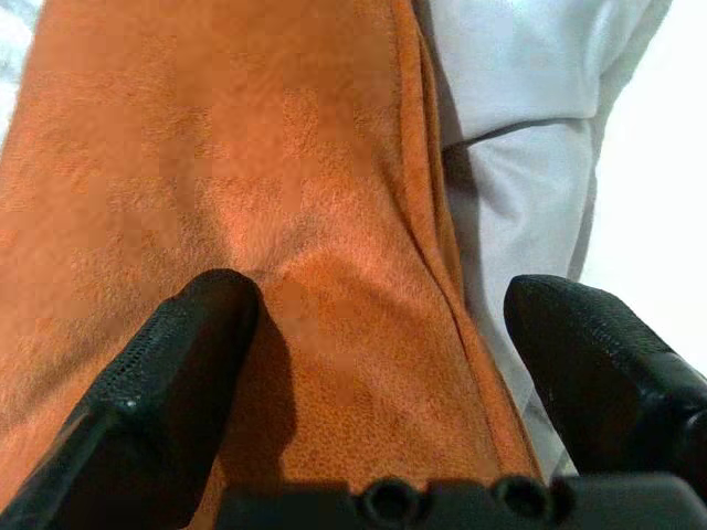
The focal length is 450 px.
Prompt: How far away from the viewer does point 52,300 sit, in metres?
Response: roughly 0.10 m

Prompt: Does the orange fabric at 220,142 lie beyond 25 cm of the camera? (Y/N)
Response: N

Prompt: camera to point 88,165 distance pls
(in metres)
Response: roughly 0.11 m

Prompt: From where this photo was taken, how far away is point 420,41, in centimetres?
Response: roughly 14 cm

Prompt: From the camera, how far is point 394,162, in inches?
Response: roughly 5 in

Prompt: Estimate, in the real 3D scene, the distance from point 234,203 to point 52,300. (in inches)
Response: roughly 2 in

